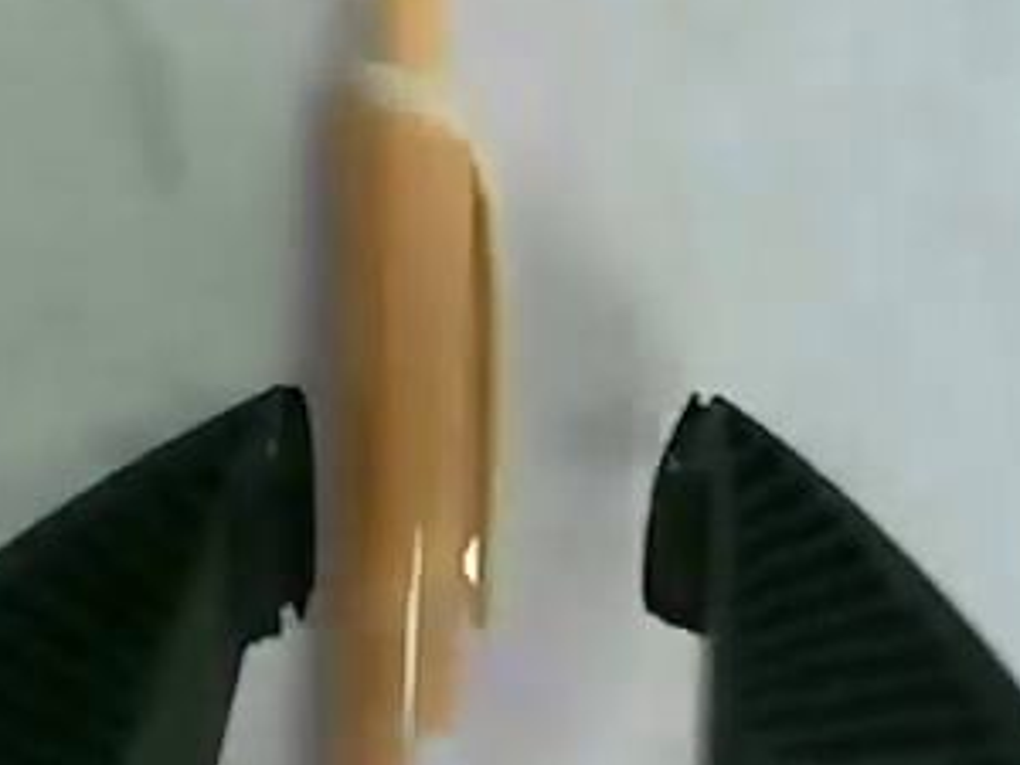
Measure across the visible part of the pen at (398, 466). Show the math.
True span ≈ 1.6 cm
Edge pixels: (322, 465), (498, 468)
Span in pixels = sqrt((498 - 322)^2 + (468 - 465)^2) = 176 px
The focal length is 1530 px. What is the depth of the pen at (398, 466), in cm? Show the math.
Depth = focal length * true span / span in pixels = 1530 * 1.6 / 176 = 13.9 cm
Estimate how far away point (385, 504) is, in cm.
13.7
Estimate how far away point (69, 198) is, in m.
0.14
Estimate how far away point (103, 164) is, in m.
0.14
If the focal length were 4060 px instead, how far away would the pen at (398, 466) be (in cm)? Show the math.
Depth = focal length * true span / span in pixels = 4060 * 1.6 / 176 = 36.9 cm
